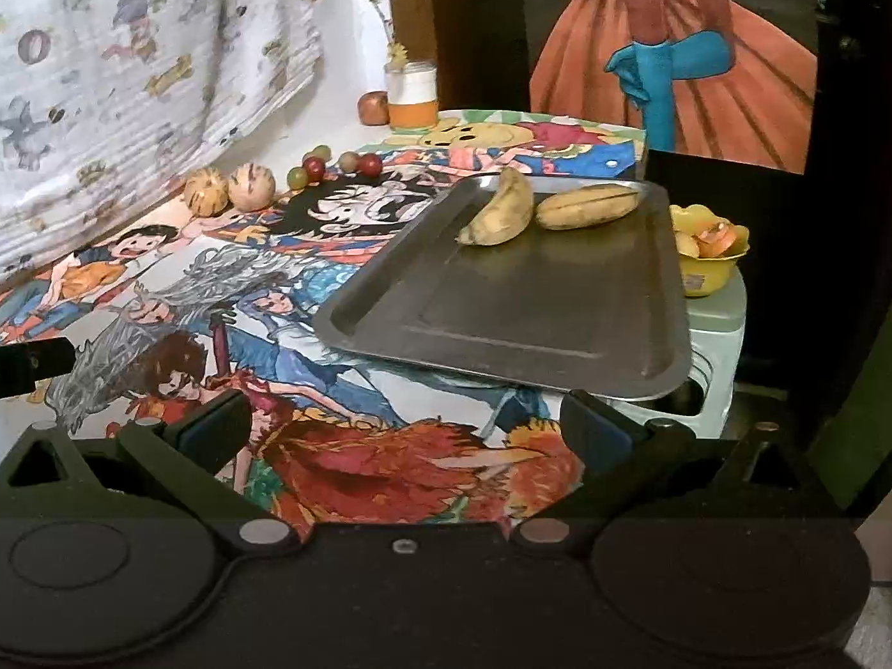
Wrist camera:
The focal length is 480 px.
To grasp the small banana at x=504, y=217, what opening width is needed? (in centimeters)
3.5 cm.

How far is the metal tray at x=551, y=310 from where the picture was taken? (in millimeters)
277 mm.

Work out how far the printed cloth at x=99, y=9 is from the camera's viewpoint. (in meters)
0.356 m.

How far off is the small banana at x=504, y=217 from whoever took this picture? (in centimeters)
34.6 cm.

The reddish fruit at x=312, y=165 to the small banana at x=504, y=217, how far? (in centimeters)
27.8 cm.

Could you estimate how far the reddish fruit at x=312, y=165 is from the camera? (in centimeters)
53.9 cm.

